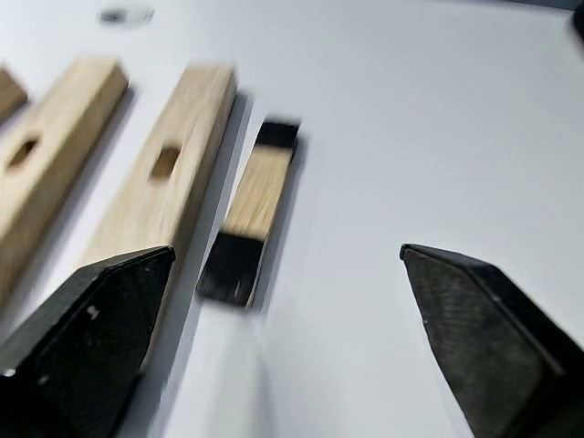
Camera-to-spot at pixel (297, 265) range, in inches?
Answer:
5.5 inches
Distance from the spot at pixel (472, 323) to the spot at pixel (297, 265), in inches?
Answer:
3.3 inches
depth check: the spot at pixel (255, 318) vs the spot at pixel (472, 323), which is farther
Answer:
The spot at pixel (255, 318)
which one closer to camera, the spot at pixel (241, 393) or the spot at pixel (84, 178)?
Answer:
The spot at pixel (241, 393)
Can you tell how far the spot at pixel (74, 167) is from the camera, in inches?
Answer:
6.4 inches
